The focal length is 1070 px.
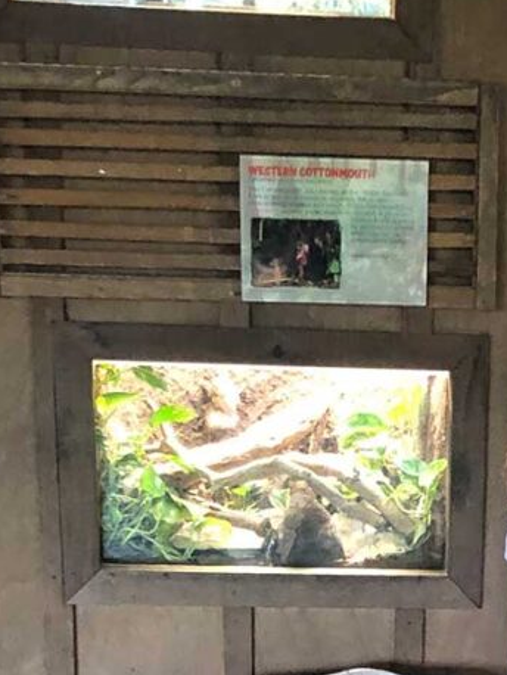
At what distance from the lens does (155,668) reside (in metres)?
2.23

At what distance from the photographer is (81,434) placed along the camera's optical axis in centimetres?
214

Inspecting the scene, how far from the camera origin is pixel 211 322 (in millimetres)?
2118

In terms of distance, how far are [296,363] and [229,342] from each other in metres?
0.14

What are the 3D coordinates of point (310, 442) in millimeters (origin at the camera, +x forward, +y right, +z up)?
(2210, 116, -217)

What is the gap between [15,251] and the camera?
2.04m

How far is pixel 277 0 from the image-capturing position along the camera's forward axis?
2.05 metres

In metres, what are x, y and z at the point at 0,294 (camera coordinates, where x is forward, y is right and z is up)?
(2.06, -0.50, 0.09)

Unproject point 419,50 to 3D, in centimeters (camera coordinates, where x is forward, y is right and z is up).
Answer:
(205, 31, 55)

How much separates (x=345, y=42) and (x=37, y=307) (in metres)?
0.79

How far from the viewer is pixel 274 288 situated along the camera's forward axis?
2.08m

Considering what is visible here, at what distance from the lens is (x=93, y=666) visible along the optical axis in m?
2.22

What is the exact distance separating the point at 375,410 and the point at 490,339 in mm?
269

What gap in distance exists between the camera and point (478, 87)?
205cm

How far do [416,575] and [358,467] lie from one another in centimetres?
25

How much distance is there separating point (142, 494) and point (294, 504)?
318 mm

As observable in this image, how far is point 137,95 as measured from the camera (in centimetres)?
201

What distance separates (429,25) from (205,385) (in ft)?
2.70
